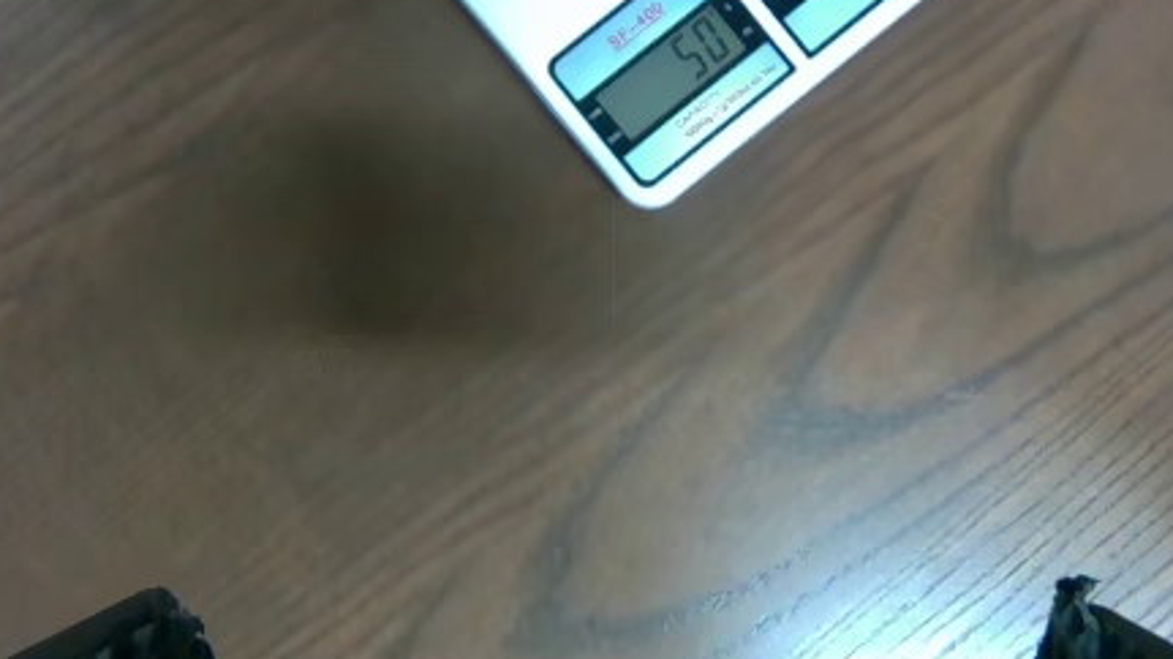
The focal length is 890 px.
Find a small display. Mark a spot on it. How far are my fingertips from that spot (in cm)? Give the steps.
Where the fingertips would meet: pixel (616, 654), depth ≈ 9.5 cm
Small display: pixel (700, 50), depth ≈ 30.5 cm
Forward = object depth - fingertip depth = 30.5 - 9.5 = 21.0 cm
Right of the fingertips ≈ 2.7 cm
Down from the fingertips ≈ -13.4 cm
Distance = √(forward² + right² + down²) = √(21.0² + 2.7² + (-13.4)²) = 25.1 cm
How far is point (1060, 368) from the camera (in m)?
0.31
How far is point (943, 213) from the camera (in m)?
0.31
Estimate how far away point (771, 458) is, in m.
0.31
